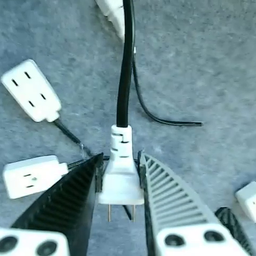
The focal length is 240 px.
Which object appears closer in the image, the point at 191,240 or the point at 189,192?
the point at 191,240

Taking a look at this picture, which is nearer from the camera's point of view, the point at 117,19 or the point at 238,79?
the point at 117,19

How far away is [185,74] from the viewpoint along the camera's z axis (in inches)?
9.88

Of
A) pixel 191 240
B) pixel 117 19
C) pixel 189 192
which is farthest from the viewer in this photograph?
pixel 117 19

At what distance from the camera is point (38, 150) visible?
0.24 metres

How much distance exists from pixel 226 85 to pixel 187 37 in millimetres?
68

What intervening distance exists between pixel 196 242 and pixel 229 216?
0.574 feet

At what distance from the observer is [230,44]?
0.25 metres

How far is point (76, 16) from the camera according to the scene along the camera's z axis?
8.42 inches

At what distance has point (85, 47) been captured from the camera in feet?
0.73

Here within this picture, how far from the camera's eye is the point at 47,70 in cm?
22.0

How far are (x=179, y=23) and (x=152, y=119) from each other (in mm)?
97

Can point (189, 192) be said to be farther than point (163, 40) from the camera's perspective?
No

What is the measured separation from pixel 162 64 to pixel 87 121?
0.09m

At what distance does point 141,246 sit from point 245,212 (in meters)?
0.14

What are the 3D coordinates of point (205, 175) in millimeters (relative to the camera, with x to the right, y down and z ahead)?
(92, 56, 290)

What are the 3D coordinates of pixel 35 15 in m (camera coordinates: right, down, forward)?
(-0.080, -0.097, 0.207)

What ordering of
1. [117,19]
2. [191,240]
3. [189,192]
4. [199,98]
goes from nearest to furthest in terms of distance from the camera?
1. [191,240]
2. [189,192]
3. [117,19]
4. [199,98]

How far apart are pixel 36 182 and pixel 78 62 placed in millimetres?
121

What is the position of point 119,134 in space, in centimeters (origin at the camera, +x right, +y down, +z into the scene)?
(-0.4, 0.3, 12.6)

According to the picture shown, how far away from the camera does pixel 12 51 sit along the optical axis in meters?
0.21

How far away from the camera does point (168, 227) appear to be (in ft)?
0.27

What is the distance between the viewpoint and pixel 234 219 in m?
0.23
